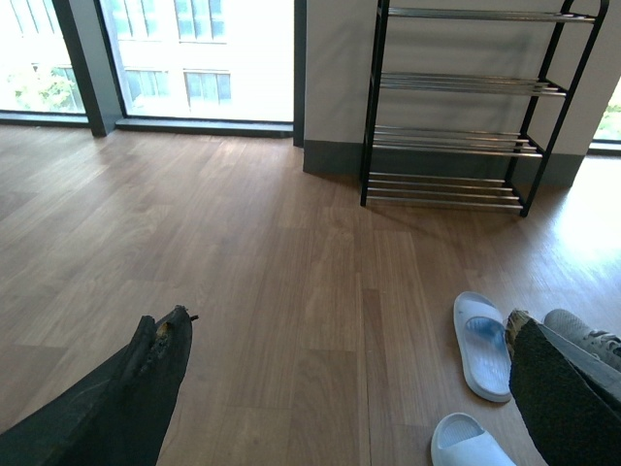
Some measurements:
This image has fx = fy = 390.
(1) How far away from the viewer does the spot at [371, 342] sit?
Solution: 0.717 m
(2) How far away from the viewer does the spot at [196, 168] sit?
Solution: 1.404 m
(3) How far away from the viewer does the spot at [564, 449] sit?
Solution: 0.078 m
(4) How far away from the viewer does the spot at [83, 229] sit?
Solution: 1.038 m
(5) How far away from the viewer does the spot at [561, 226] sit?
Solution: 1.056 m
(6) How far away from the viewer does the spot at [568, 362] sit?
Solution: 0.076 m
